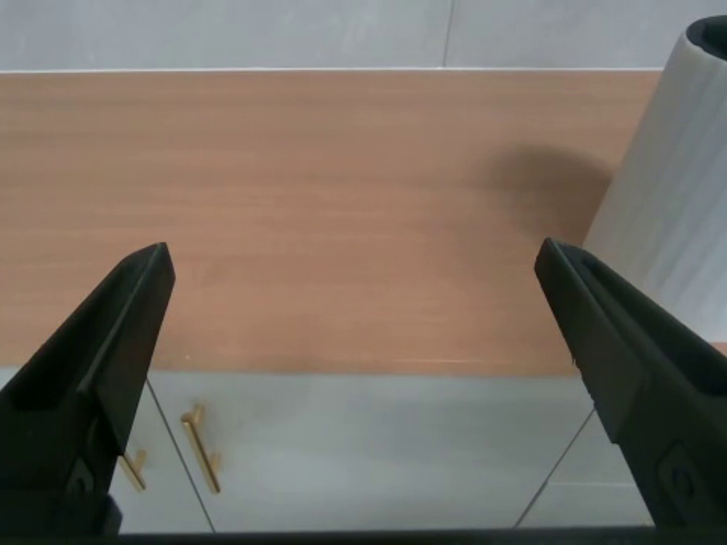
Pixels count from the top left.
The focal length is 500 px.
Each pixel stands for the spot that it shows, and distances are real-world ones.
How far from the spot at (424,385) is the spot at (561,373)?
Around 100 mm
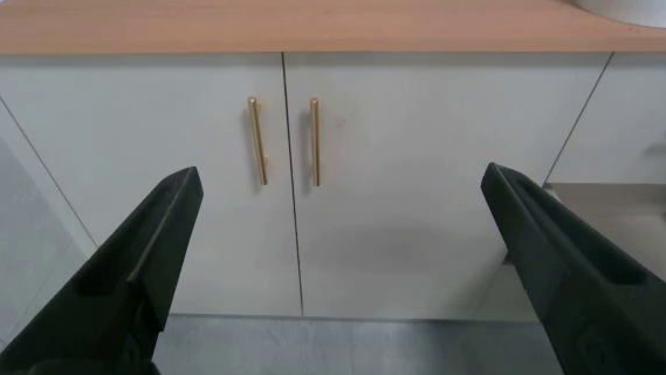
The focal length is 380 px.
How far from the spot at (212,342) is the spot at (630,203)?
Around 1007 mm
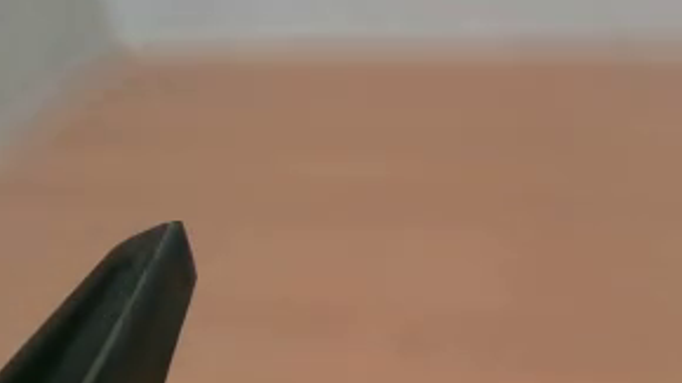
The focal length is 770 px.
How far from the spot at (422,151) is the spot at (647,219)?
Around 199 mm
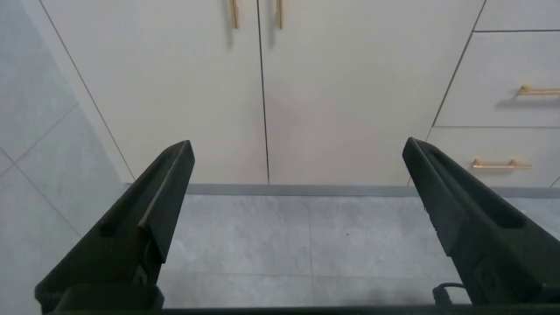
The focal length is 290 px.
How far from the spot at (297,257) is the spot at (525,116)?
Around 671 mm
